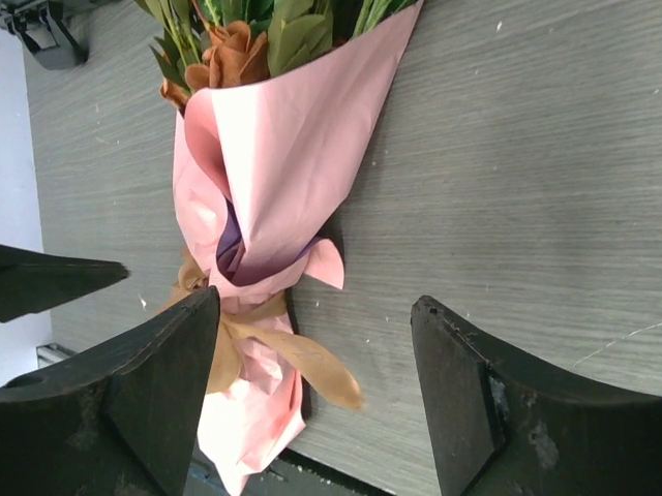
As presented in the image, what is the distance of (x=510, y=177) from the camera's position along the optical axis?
238 millimetres

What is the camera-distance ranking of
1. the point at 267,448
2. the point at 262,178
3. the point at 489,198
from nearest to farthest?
the point at 262,178 → the point at 489,198 → the point at 267,448

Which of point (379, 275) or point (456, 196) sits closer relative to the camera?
point (456, 196)

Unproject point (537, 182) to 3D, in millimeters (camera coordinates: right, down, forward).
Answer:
(106, -34, 230)

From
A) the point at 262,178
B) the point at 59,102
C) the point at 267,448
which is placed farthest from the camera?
the point at 59,102

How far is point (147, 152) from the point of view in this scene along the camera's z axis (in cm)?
47.1

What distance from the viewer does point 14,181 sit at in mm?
740

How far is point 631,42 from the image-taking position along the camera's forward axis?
19.9 cm

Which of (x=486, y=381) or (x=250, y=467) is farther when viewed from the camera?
(x=250, y=467)

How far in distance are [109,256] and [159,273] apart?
4.79 inches

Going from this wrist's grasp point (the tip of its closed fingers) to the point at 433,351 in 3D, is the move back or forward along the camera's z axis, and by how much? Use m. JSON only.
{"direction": "back", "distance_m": 0.031}

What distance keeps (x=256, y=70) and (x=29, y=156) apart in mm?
708

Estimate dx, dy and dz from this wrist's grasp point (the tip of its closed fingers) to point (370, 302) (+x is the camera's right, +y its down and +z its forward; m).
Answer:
(0.033, 0.019, 0.155)

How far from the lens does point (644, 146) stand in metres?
0.20

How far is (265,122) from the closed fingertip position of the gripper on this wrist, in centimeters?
10.3

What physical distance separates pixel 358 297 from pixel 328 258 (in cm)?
3.5

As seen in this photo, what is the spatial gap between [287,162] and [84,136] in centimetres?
45.6

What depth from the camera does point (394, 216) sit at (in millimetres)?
286

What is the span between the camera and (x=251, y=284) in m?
0.28

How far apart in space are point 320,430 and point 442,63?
27.4 centimetres

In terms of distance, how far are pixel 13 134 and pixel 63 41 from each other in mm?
313

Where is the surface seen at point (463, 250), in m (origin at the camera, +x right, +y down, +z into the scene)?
(0.076, 0.001, 0.259)

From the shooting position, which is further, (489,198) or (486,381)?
(489,198)

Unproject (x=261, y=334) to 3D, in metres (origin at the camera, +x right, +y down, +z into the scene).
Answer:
(-0.044, 0.055, 0.282)

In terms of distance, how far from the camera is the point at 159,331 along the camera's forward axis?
0.336 feet

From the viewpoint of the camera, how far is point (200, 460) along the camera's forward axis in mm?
462

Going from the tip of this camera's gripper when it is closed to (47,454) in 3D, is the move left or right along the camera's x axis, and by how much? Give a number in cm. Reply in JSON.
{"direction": "left", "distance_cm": 3.1}
